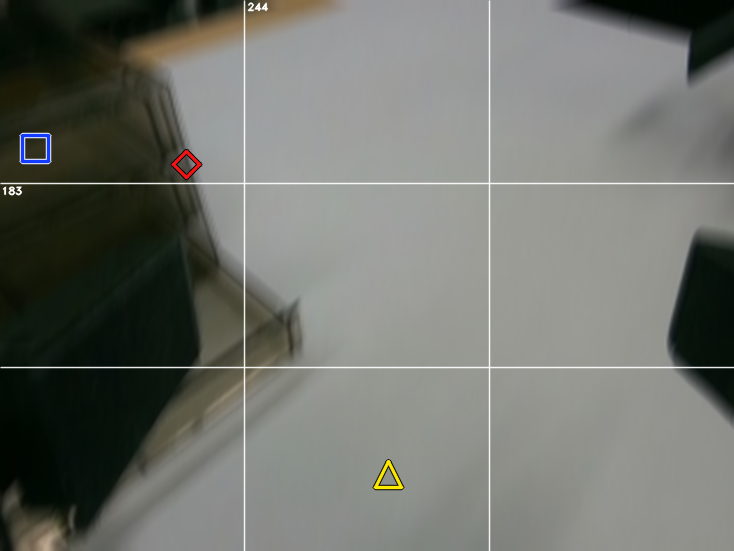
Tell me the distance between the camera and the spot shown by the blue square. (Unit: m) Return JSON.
{"value_m": 0.173}

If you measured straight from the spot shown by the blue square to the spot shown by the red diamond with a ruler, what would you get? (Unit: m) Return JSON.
{"value_m": 0.056}

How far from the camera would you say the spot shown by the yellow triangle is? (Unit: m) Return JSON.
{"value_m": 0.195}

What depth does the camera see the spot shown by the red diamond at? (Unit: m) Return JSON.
{"value_m": 0.217}

